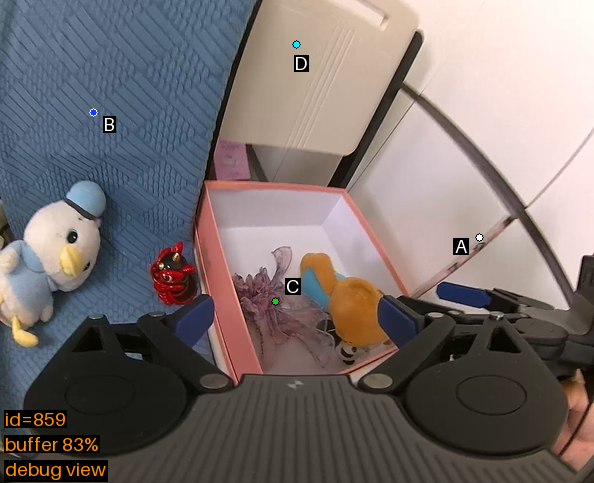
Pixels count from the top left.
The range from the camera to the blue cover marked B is 22.7 cm.
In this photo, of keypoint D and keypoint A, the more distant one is keypoint A.
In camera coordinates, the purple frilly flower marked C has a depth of 44.6 cm.
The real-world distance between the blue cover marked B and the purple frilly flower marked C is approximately 38.8 cm.
